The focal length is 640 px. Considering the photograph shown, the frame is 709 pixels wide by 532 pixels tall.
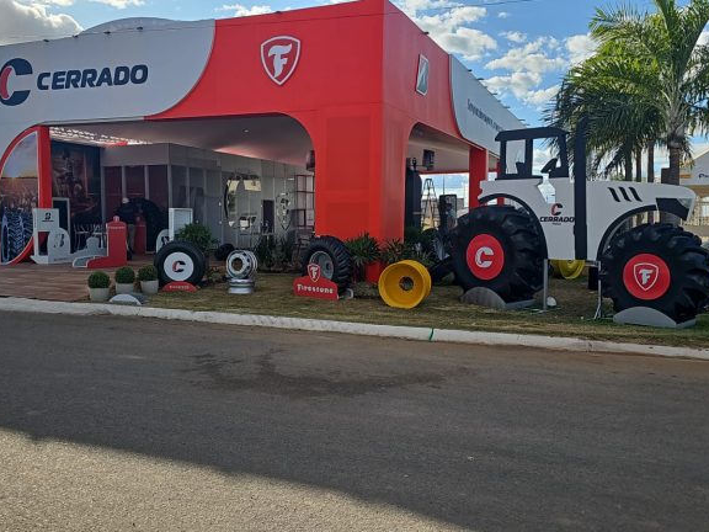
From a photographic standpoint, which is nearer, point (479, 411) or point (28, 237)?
point (479, 411)

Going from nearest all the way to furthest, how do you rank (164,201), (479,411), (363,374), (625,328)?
(479,411) → (363,374) → (625,328) → (164,201)

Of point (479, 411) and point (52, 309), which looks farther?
point (52, 309)

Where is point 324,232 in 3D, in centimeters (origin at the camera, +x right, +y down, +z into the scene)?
(-62, -69, 1298)

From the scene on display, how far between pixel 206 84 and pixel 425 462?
11954mm

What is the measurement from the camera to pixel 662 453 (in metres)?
4.36

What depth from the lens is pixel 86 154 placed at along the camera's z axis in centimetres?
2059

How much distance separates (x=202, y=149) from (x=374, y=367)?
16.6m

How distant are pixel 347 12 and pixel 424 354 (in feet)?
26.7

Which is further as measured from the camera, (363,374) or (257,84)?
(257,84)

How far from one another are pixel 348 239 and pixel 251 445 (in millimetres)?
8548

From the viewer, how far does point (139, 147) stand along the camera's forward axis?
20.5 metres

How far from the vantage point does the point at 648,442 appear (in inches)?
180

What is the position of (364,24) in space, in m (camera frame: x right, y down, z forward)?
(0.20, -4.76, 12.53)

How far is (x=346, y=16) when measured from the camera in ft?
41.7

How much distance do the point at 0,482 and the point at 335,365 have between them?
362cm

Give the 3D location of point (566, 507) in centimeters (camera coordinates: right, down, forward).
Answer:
(117, 133, 354)

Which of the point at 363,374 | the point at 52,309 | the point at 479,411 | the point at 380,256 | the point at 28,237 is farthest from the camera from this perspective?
the point at 28,237

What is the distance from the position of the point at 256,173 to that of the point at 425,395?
2001cm

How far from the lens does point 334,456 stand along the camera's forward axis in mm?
4205

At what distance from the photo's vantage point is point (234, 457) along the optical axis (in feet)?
13.6

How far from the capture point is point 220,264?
16.9 metres

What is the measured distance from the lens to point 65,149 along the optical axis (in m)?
19.7
